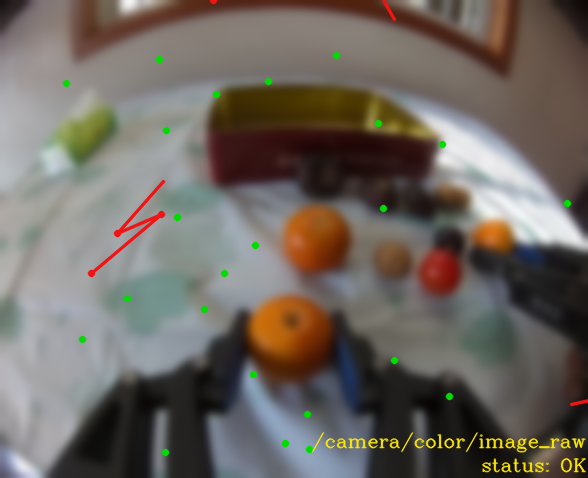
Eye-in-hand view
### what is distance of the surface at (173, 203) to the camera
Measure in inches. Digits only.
7

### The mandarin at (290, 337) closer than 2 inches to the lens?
no

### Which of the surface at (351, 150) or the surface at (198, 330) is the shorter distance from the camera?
surface at (198, 330)

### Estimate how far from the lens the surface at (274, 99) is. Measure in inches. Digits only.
12

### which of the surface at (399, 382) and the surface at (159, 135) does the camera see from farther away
surface at (159, 135)

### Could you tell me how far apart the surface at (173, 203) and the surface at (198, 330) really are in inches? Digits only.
5

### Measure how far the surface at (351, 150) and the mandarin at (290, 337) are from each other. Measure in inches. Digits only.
7

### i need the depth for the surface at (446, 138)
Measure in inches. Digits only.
14

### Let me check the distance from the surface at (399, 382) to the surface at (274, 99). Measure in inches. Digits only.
14

